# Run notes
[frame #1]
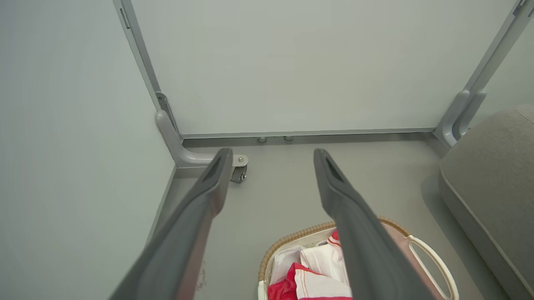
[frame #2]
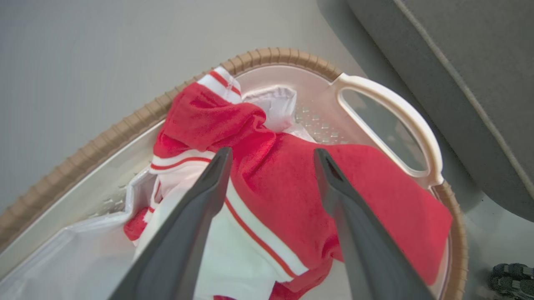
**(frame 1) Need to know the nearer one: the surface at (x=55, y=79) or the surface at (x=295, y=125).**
surface at (x=55, y=79)

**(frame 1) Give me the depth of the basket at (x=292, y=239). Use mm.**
369

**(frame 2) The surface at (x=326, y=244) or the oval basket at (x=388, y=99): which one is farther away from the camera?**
oval basket at (x=388, y=99)

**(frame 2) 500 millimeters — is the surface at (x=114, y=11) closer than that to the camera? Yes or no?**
yes

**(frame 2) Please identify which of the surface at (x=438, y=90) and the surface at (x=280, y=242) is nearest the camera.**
surface at (x=280, y=242)

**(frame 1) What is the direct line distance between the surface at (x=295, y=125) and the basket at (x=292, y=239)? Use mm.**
396

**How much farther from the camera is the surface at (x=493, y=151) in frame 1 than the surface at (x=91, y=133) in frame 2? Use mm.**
166

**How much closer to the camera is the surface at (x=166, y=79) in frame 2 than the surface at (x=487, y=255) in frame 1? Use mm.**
135

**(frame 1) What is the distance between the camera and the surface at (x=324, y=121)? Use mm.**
682

